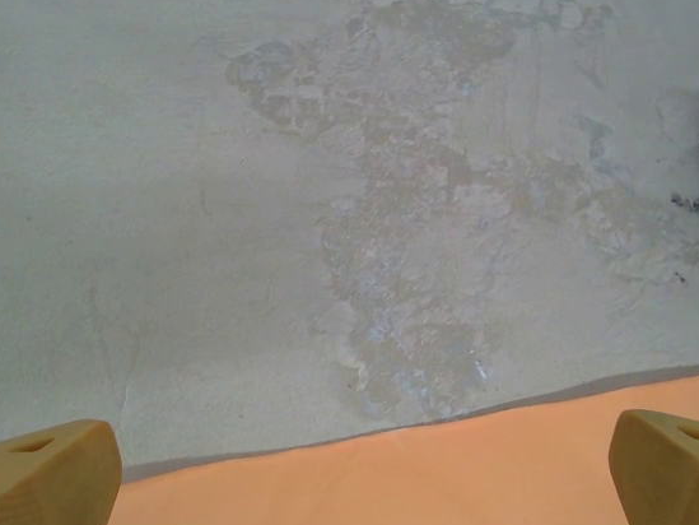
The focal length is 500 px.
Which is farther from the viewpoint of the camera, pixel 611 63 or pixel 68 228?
pixel 611 63

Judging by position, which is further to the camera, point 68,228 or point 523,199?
point 523,199

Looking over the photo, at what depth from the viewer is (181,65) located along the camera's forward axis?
0.320 m

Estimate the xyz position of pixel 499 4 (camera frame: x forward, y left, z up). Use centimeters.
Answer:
(43.4, -13.4, 23.0)

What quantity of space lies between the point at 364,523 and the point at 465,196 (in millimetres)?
205

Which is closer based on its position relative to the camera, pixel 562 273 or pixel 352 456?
pixel 352 456

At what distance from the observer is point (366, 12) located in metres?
0.386

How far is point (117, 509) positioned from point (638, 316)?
0.319 metres

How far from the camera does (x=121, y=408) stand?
22.9cm

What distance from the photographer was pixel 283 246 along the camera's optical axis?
283 millimetres

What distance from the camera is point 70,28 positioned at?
0.311 meters

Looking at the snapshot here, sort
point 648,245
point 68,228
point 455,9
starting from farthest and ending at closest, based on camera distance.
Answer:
point 455,9
point 648,245
point 68,228

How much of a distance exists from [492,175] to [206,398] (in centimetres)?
23.6

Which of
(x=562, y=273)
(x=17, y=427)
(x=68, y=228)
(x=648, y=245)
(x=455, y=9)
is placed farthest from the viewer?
(x=455, y=9)

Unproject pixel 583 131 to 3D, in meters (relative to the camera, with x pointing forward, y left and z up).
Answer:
(0.389, -0.187, 0.104)

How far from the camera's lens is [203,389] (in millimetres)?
241

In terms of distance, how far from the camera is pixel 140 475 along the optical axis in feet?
0.721

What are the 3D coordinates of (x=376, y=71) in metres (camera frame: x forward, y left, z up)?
(0.361, -0.020, 0.140)

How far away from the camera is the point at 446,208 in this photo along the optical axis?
12.73 inches

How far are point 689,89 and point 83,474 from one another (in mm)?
553

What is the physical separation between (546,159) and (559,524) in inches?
9.53

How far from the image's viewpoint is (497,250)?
0.319m

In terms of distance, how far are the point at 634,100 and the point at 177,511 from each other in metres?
0.459
